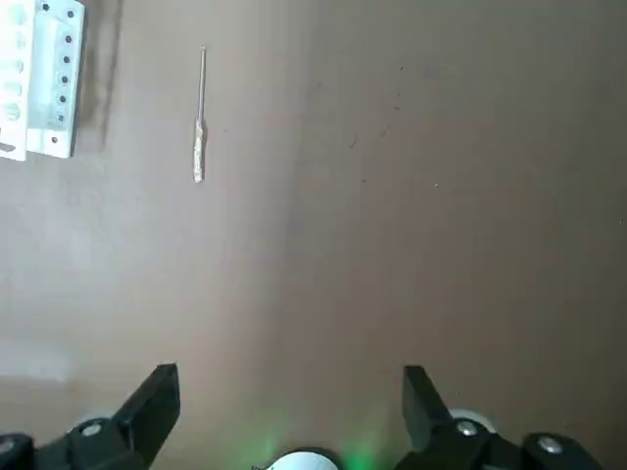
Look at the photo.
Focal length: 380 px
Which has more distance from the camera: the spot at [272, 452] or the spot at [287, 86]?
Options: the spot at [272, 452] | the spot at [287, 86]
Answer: the spot at [272, 452]
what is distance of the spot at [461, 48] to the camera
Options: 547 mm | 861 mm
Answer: 547 mm
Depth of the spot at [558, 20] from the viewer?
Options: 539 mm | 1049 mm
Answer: 539 mm
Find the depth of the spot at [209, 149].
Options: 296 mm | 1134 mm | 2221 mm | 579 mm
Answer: 579 mm
